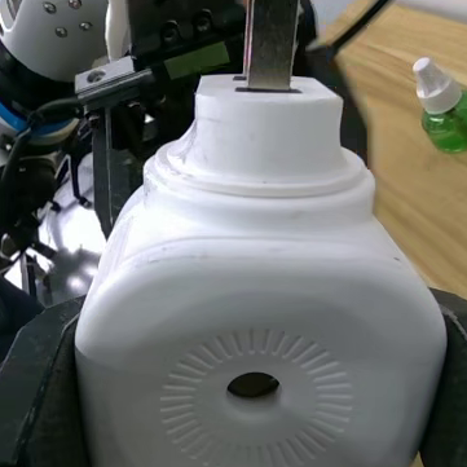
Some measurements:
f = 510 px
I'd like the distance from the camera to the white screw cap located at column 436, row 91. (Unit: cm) 40.3 cm.
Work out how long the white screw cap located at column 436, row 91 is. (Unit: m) 0.045 m.
